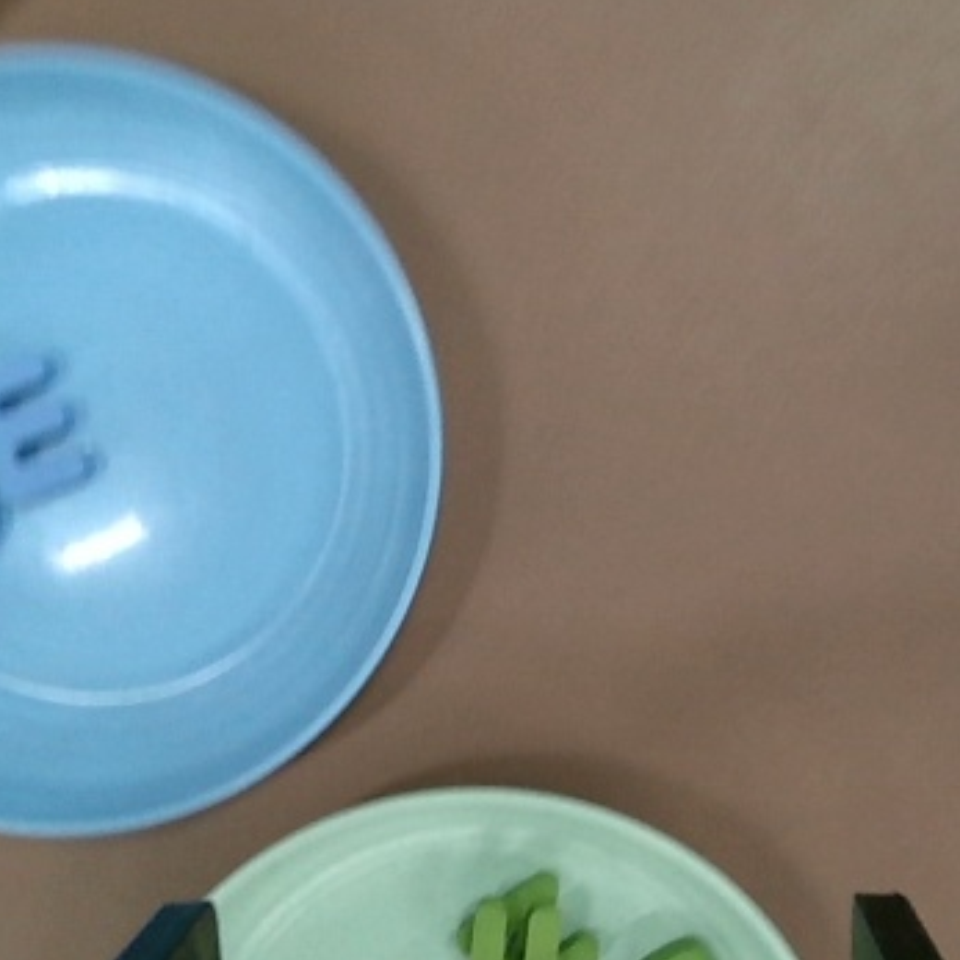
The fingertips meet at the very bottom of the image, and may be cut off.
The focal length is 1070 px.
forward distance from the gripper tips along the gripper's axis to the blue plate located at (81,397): 0.14 metres.
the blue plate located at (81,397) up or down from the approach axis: Up.
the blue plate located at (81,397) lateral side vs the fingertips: Left.
